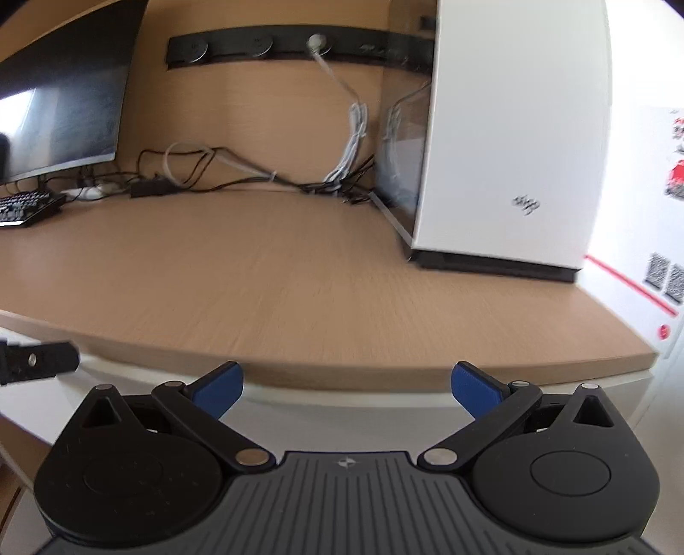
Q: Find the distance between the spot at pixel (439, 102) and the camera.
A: 21.5 cm
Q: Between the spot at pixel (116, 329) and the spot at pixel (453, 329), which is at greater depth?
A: the spot at pixel (453, 329)
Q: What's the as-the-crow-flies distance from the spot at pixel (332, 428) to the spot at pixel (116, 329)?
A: 12.1 cm
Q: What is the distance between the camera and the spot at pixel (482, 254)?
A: 26.6 cm
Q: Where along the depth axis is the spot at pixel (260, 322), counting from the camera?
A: 15.7 cm
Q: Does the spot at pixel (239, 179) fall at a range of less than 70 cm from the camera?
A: yes
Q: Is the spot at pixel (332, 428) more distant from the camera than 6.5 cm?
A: yes
